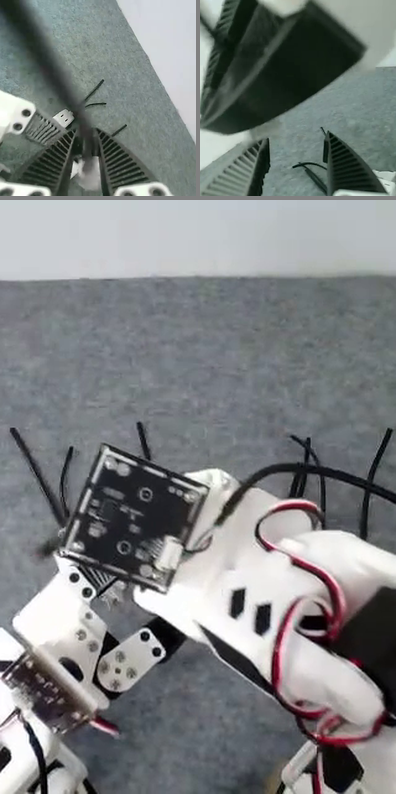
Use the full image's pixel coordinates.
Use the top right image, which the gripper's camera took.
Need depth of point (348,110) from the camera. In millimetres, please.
around 527 millimetres
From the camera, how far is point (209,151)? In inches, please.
around 19.7 inches
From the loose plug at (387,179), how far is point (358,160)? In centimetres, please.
around 24.2 centimetres
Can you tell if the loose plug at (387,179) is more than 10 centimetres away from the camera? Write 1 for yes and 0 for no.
1
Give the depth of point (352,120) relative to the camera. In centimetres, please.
around 48.2 centimetres
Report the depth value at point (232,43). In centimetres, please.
around 9.0 centimetres
